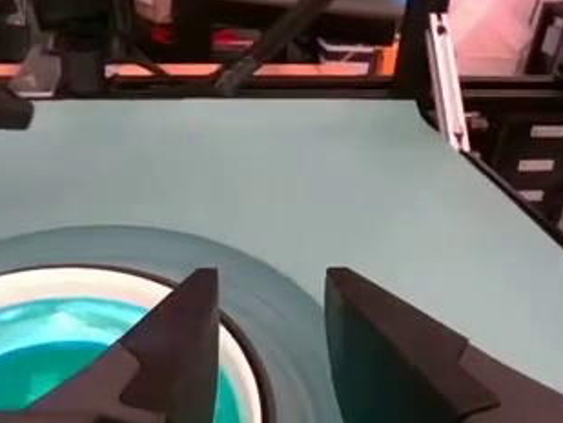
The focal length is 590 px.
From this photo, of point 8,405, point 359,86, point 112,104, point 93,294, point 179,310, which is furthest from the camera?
point 359,86

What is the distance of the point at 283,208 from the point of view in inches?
18.28

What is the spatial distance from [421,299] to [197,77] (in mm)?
379

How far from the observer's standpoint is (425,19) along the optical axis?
2.087ft

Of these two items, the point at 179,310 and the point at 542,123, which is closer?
the point at 179,310

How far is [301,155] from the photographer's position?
1.796ft

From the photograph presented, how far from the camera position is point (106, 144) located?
530mm

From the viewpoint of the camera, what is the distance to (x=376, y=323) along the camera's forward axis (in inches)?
3.26

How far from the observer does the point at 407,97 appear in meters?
0.683

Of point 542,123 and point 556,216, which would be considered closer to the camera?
point 542,123

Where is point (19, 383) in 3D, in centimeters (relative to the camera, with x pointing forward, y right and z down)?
(26.7, -12.3, 8.1)

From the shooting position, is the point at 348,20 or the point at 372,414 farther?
the point at 348,20

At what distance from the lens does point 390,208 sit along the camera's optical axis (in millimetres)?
483

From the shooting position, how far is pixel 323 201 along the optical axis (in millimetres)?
479

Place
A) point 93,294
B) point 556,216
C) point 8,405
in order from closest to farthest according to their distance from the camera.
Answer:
point 8,405 → point 93,294 → point 556,216

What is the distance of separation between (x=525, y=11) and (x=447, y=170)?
3161 millimetres

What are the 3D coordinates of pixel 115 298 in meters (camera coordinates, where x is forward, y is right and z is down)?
(0.304, -0.088, 0.045)

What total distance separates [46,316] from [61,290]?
15 millimetres

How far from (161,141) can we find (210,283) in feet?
1.533

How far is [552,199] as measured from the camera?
2.547 ft

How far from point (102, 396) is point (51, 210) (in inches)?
15.76

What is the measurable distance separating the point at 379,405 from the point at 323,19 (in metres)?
0.848

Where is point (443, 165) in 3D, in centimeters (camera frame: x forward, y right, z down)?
(55.9, 14.6, -4.3)
